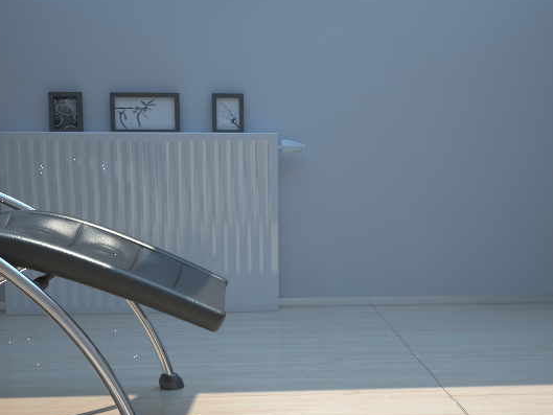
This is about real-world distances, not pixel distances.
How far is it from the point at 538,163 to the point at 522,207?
0.72 ft

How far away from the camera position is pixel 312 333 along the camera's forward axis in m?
3.65

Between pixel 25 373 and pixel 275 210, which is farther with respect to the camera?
pixel 275 210

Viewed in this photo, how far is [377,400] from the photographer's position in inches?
104

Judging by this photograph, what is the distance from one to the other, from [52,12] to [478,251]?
7.20ft

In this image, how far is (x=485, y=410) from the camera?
254 centimetres

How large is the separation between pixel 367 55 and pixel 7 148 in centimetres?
163

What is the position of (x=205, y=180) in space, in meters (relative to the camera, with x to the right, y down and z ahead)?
(-0.31, -0.12, 4.13)

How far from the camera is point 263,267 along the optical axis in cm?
416

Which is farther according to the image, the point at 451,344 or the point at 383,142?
the point at 383,142

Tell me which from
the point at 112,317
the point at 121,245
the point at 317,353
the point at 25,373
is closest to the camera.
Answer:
the point at 121,245

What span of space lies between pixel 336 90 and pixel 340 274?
844mm

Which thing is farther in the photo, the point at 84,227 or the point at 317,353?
the point at 317,353

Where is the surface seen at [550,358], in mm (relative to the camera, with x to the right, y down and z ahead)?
(962, 527, 3179)

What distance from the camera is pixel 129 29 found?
420 cm

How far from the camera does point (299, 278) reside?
430 centimetres

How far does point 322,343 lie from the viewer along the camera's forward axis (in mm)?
3470

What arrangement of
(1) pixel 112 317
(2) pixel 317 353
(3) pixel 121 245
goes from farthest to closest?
1. (1) pixel 112 317
2. (2) pixel 317 353
3. (3) pixel 121 245

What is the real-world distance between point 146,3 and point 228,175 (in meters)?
0.83

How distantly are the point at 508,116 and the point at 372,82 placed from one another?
2.15 feet

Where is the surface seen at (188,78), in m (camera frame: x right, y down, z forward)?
(-0.39, -0.57, 4.23)

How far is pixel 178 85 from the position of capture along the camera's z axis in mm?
4224

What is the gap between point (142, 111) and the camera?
418cm
